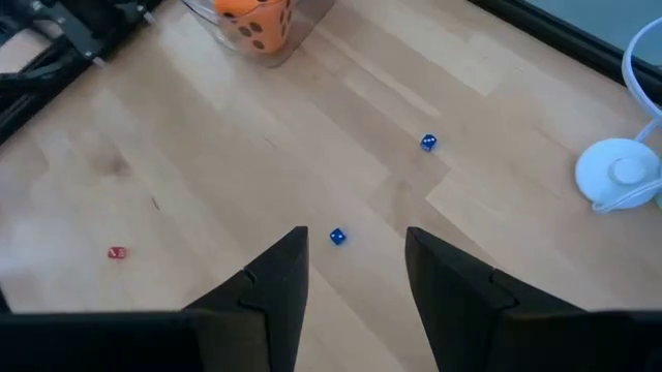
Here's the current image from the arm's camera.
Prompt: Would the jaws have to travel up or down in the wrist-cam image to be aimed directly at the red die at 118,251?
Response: down

